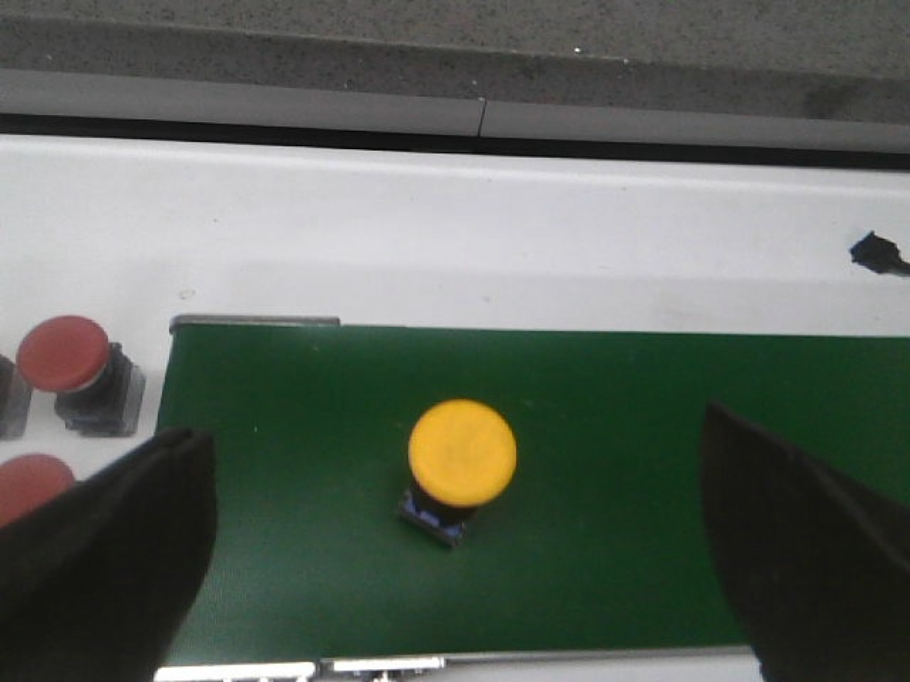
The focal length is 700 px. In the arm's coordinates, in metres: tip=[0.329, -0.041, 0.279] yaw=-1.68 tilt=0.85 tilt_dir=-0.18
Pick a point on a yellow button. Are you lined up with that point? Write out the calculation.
Yellow button: pixel (462, 451)
Going straight down, the gripper lands at: (398, 615)
Error right in the picture ≈ 0.018 m
Error up in the picture ≈ 0.049 m
Picture right, in the arm's axes = (cos(yaw), sin(yaw)) = (cos(-1.68), sin(-1.68)) = (-0.109, -0.994)
Picture up, in the arm's axes = (-sin(yaw), cos(yaw)) = (0.994, -0.109)
Move = error right × picture right + error up × picture up = 0.018 × (-0.109, -0.994) + 0.049 × (0.994, -0.109) = (0.047, -0.023) m
New position = tip + move = (0.329, -0.041) + (0.047, -0.023) = (0.376, -0.064) m
Distance to move = √(0.047² + (-0.023)²) = 0.052 m
Lined up (within 0.02 m)? 0.052 ≥ 0.02, so no
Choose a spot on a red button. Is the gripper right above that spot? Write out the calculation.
Red button: pixel (64, 351)
Going straight down, the gripper lands at: (398, 615)
Error right in the picture ≈ -0.155 m
Error up in the picture ≈ 0.106 m
Picture right, in the arm's axes = (cos(yaw), sin(yaw)) = (cos(-1.68), sin(-1.68)) = (-0.109, -0.994)
Picture up, in the arm's axes = (-sin(yaw), cos(yaw)) = (0.994, -0.109)
Move = error right × picture right + error up × picture up = -0.155 × (-0.109, -0.994) + 0.106 × (0.994, -0.109) = (0.122, 0.143) m
New position = tip + move = (0.329, -0.041) + (0.122, 0.143) = (0.451, 0.102) m
Distance to move = √(0.122² + 0.143²) = 0.188 m
Lined up (within 0.02 m)? 0.188 ≥ 0.02, so no
